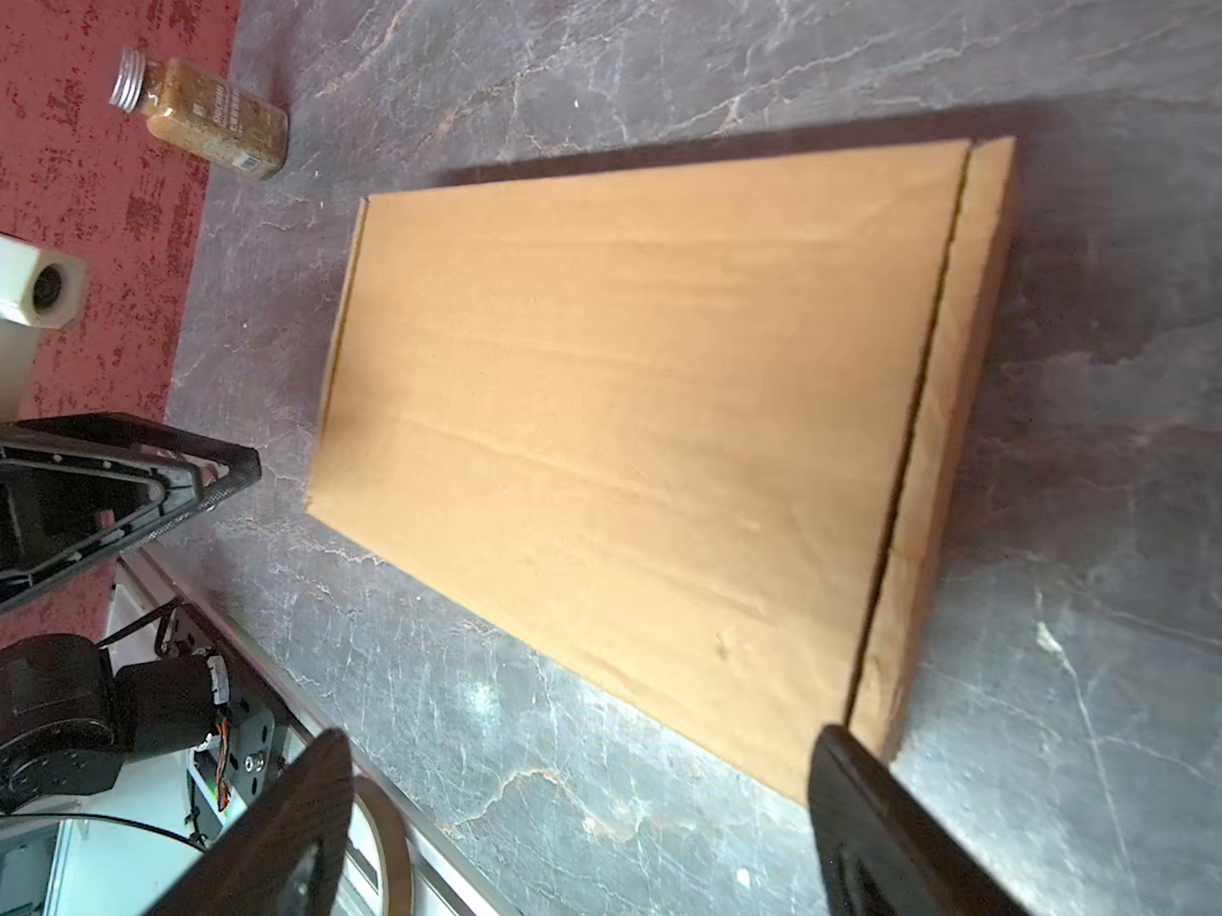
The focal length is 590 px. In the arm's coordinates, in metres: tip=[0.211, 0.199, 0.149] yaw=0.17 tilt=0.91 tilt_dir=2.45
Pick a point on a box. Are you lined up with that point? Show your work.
Box: pixel (655, 372)
Spot straight below the gripper: (767, 673)
Gap right in the picture ≈ -0.030 m
Gap up in the picture ≈ 0.082 m
Picture right, in the arm's axes = (cos(yaw), sin(yaw)) = (cos(0.17), sin(0.17)) = (0.986, 0.169)
Picture up, in the arm's axes = (-sin(yaw), cos(yaw)) = (-0.169, 0.986)
Move = gap right × picture right + gap up × picture up = -0.030 × (0.986, 0.169) + 0.082 × (-0.169, 0.986) = (-0.043, 0.076) m
Target = tip + move = (0.211, 0.199) + (-0.043, 0.076) = (0.168, 0.275) m
Length of the move = √((-0.043)² + 0.076²) = 0.087 m
Lined up (within 0.02 m)? 0.087 ≥ 0.02, so no
